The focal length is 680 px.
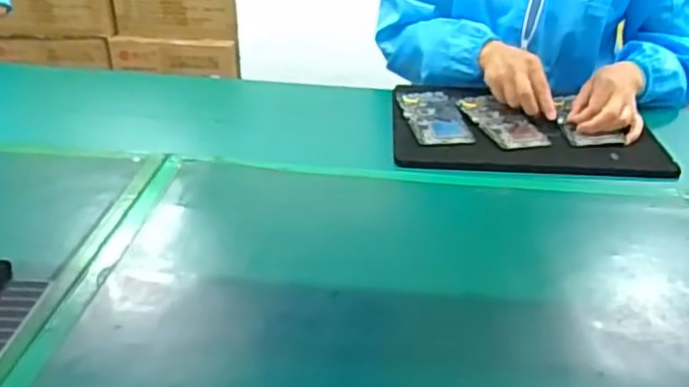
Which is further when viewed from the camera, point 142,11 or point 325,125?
point 142,11

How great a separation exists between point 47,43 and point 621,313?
1.401m

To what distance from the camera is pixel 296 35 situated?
156.6cm

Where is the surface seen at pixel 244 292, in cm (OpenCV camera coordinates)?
(-8.6, 8.6, 61.0)

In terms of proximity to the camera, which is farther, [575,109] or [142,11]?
[142,11]

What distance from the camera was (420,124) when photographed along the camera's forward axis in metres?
0.876

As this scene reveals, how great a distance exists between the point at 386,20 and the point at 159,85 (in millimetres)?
463

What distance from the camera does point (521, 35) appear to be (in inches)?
38.97

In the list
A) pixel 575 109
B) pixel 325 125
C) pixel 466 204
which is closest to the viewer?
pixel 466 204

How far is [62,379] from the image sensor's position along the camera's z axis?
499 mm

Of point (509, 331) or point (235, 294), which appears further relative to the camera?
point (235, 294)

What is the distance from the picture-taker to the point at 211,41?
1.560 metres

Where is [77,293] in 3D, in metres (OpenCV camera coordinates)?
(-0.215, 0.080, 0.577)

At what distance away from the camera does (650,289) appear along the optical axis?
593 mm

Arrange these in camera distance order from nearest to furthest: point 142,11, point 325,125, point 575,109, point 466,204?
point 466,204
point 575,109
point 325,125
point 142,11

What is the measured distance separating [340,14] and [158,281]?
3.492 ft

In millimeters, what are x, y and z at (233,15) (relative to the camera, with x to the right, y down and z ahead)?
(-244, -395, 1532)

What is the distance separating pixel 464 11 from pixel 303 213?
480 mm

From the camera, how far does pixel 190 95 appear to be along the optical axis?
50.26 inches

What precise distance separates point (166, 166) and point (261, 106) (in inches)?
21.06

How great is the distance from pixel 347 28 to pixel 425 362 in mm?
1167

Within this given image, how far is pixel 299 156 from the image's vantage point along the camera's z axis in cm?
124.0

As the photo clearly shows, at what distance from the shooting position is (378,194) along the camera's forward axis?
74.4 centimetres
